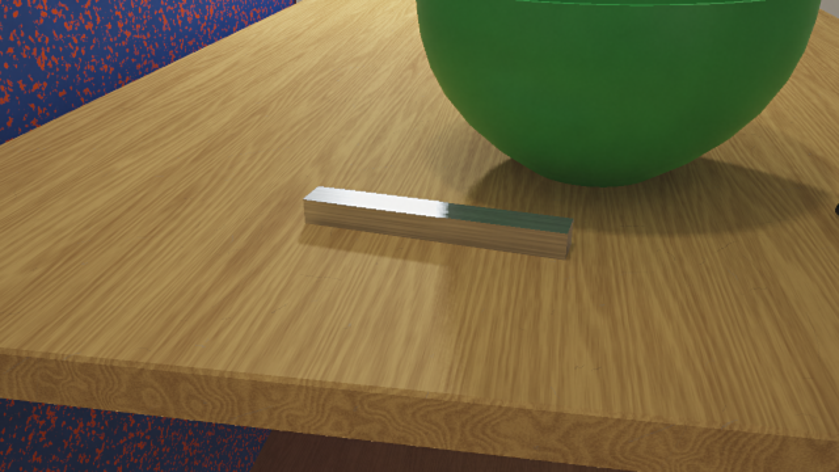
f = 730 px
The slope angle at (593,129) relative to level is 62°.
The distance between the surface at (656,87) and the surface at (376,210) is 16.9 cm.
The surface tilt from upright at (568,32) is 1°.
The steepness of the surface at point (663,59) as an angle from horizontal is 82°.
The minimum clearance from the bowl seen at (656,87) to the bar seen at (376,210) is 4.7 cm.
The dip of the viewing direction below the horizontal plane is 26°.
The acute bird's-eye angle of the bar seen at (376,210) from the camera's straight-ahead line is 71°.
